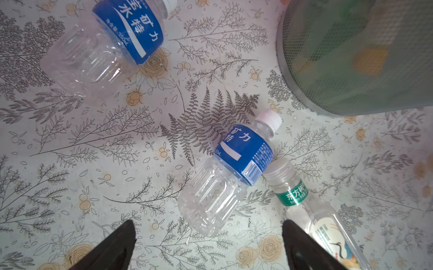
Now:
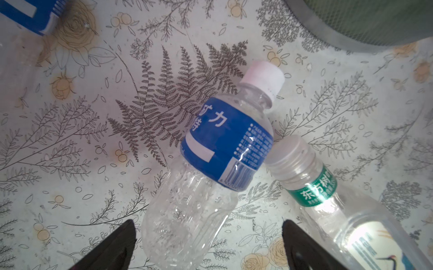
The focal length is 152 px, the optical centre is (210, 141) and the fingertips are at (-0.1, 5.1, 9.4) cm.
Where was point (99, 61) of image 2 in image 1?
[164, 87]
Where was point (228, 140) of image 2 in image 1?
[250, 149]
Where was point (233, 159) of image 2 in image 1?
[251, 161]
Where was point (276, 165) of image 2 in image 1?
[271, 174]
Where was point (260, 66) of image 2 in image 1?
[269, 111]
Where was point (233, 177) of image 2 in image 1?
[250, 172]
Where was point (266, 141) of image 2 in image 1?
[270, 155]
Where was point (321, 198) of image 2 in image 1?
[296, 201]
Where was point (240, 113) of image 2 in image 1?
[258, 136]
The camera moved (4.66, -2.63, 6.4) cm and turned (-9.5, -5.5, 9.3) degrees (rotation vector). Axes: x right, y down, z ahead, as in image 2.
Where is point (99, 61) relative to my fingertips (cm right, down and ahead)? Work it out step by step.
Match in image 1: (164, 87)
Lens distortion: small
Without the rotation = (164, 87) rotated by (9.5, 5.5, -9.3) degrees = (166, 66)
Parallax in x = 166 − 99 = 67 px
Pixels from centre = 166 − 210 = -44 px
Depth = (focal length × move right − pixels from centre × move ahead) ÷ parallax = (152 × 4.66 − (-44) × 6.4) ÷ 67 = (708.32 − (-281.6)) ÷ 67 = 989.92 ÷ 67 = 14.8 cm
Right of the camera ≈ -10.8 cm
Down from the camera ≈ -7.4 cm
From the fingertips = (right, down, depth) − fingertips = (-10.8, -7.4, 14.8) − (-0.1, 5.1, 9.4) = (-10.7, -12.5, 5.4) cm
Between the fingers? no
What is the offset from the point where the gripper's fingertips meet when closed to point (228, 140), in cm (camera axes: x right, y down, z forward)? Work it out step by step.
Match in image 1: (250, 149)
Lens distortion: small
Without the rotation = (250, 149) rotated by (9.5, 5.5, -9.3) degrees = (265, 116)
Parallax in x = 265 − 228 = 37 px
Pixels from centre = 265 − 210 = 55 px
Depth = (focal length × move right − pixels from centre × move ahead) ÷ parallax = (152 × 4.66 − 55 × 6.4) ÷ 37 = (708.32 − 352) ÷ 37 = 356.32 ÷ 37 = 9.6 cm
Right of the camera = (x − centre x) × depth ÷ focal length = (228 − 210) × 9.6 ÷ 152 = 1.1 cm
Down from the camera = (y − centre y) × depth ÷ focal length = (140 − 141) × 9.6 ÷ 152 = -0.1 cm
From the fingertips = (right, down, depth) − fingertips = (1.1, -0.1, 9.6) − (-0.1, 5.1, 9.4) = (1.2, -5.2, 0.2) cm
Between the fingers? no
